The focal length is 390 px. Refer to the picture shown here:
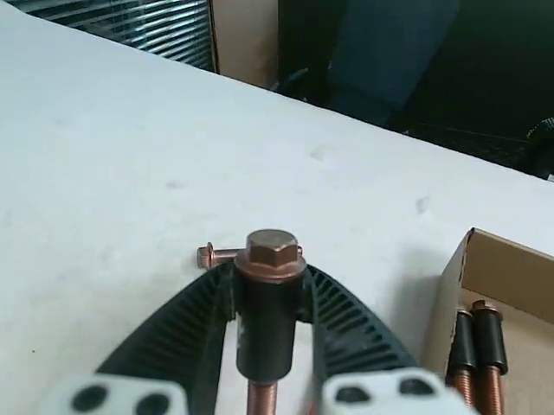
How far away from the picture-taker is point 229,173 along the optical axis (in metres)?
0.38

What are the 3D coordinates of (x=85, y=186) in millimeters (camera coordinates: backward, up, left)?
(-336, 18, 171)

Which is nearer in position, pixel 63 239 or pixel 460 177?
pixel 63 239

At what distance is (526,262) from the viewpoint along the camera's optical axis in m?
0.25

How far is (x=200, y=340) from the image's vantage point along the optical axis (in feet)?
0.30

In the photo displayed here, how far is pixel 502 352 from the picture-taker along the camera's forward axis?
235mm

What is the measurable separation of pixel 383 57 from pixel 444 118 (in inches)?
7.37

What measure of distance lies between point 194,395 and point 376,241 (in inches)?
10.70

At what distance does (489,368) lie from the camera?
228 mm

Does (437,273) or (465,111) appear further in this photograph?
(465,111)

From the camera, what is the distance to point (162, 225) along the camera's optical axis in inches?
12.26

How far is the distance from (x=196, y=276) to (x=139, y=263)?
0.136ft

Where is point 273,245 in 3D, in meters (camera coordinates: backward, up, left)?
(-0.118, -0.011, 0.004)

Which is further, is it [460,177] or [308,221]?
[460,177]

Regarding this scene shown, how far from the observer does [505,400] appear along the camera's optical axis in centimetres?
23.4

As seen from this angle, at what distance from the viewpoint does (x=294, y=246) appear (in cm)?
12.2

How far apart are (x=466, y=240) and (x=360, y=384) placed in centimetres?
20.9
